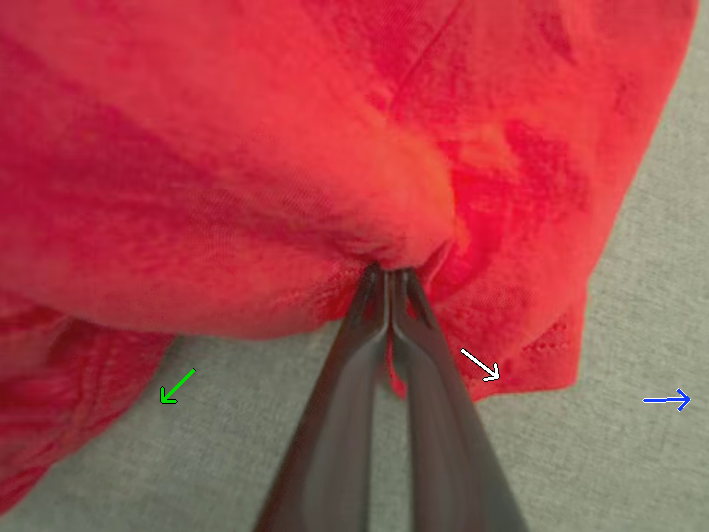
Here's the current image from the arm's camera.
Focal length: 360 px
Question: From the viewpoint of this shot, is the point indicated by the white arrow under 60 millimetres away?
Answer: no

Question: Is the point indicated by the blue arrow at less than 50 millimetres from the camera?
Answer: no

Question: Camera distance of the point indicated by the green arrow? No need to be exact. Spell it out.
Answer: ninety-seven millimetres

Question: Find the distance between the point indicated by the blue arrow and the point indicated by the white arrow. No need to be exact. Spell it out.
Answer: sixty-four millimetres

